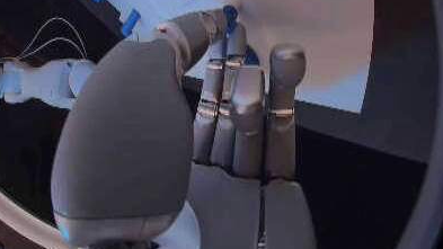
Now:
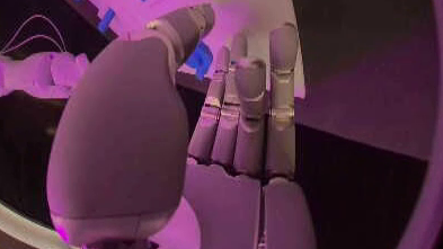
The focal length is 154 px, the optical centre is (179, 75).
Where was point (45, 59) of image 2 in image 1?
[63, 67]
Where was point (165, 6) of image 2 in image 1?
[208, 2]
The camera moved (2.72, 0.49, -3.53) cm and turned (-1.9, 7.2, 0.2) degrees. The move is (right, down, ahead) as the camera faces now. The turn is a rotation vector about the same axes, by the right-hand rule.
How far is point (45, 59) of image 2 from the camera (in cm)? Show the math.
Match in image 1: (63, 67)
Lens distortion: too large to triangulate
Depth: about 35.7 cm
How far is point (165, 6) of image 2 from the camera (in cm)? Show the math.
Match in image 1: (208, 2)
Lens distortion: too large to triangulate
Depth: about 17.5 cm
